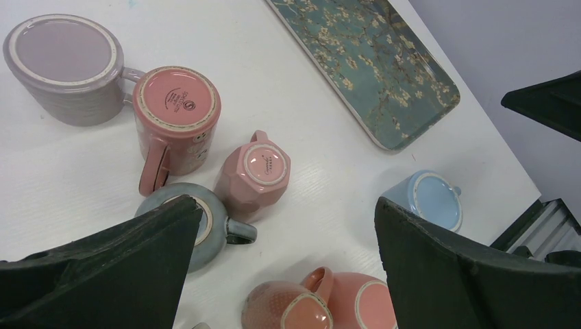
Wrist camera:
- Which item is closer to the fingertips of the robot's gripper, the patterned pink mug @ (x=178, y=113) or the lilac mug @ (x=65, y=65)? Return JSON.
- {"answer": "patterned pink mug"}
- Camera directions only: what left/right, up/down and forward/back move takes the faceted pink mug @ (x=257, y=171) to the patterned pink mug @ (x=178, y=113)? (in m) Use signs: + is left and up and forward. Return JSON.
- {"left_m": 0.078, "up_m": 0.059, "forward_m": -0.013}
